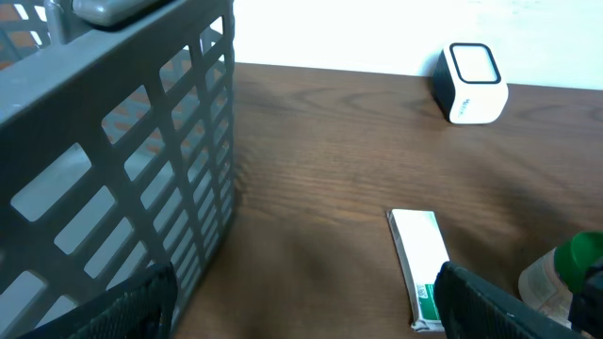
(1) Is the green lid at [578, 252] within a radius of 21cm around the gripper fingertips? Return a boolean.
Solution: false
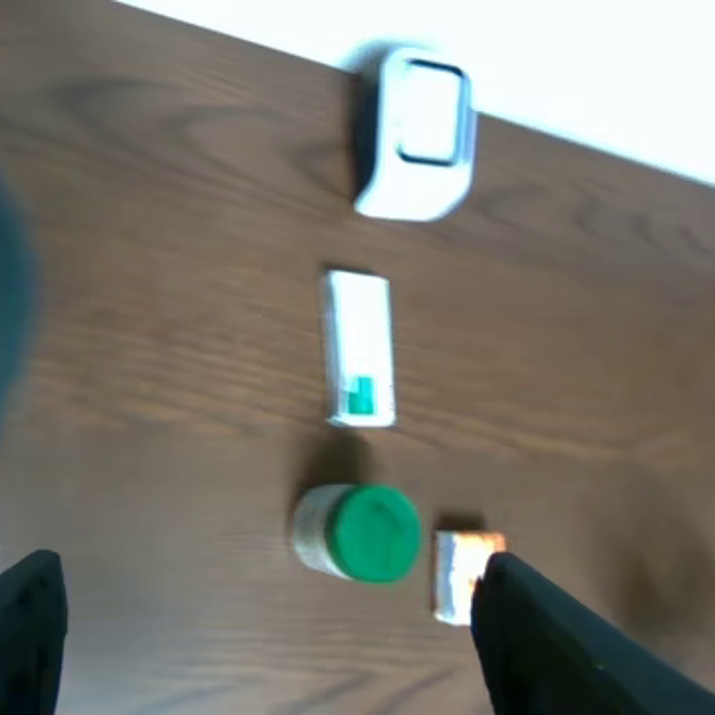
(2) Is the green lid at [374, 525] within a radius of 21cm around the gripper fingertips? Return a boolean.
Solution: false
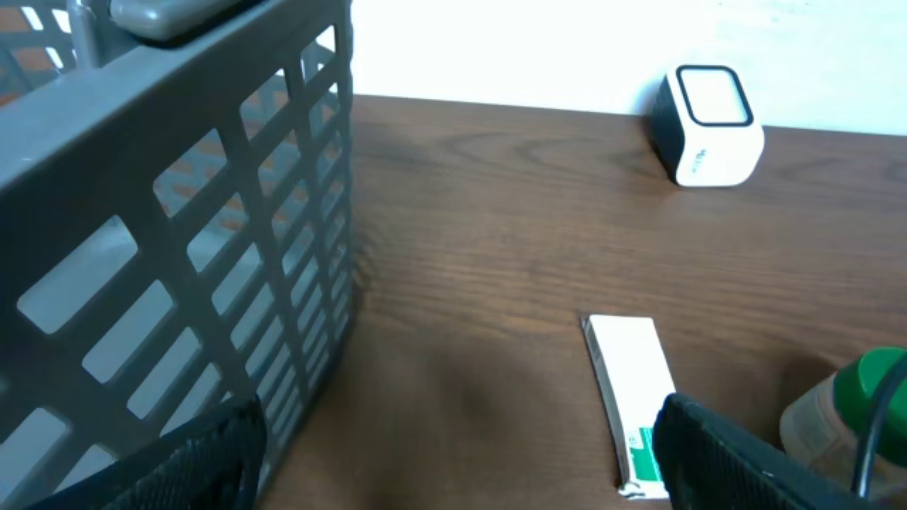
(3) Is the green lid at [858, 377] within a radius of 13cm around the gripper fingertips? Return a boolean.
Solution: false
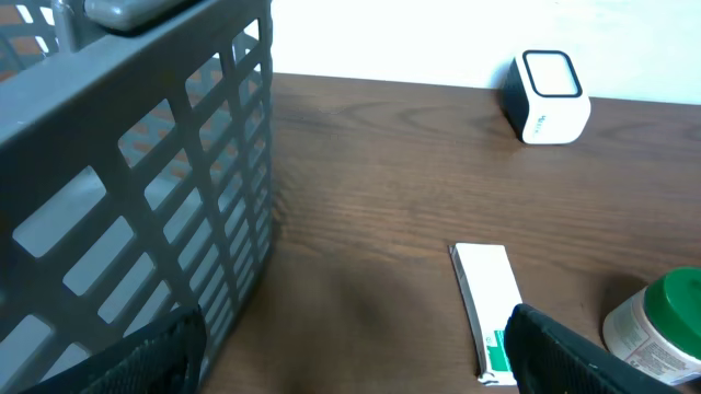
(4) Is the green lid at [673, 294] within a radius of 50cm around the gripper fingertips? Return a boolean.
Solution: true
